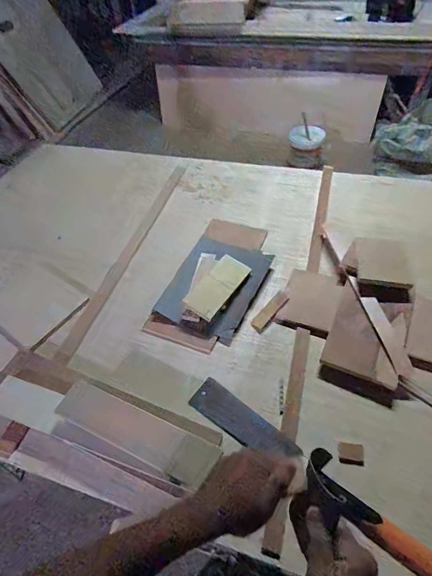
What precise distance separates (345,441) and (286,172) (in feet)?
3.141

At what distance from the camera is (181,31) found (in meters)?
2.185

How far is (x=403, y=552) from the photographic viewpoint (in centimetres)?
55.7

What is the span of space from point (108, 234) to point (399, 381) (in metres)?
1.182

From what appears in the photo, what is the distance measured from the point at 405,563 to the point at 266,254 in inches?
28.85

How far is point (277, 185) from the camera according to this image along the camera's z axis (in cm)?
122.1

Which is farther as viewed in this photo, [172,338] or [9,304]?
[9,304]

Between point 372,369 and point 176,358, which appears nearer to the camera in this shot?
point 372,369

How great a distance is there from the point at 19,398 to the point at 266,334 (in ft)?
1.897

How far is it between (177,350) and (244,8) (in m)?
2.375

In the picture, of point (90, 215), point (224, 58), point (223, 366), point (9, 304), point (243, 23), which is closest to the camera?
point (223, 366)

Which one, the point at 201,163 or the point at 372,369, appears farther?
the point at 201,163

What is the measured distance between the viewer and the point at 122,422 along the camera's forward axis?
2.503ft

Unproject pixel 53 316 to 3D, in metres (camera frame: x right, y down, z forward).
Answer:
(-0.668, 0.119, 1.388)

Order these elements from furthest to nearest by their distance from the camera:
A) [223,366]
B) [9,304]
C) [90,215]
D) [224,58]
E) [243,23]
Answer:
[224,58] → [243,23] → [90,215] → [9,304] → [223,366]

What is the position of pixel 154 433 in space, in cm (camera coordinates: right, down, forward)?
(-13.9, 32.8, 76.3)

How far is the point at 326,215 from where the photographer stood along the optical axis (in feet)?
3.609

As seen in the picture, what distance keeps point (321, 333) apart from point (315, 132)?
6.678 ft

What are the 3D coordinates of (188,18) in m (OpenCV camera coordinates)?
(-0.174, -1.681, 2.106)

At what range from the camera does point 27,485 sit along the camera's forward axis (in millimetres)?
697

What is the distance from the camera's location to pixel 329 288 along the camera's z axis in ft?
2.893

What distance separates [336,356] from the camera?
30.41 inches

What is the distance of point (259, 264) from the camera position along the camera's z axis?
0.976m
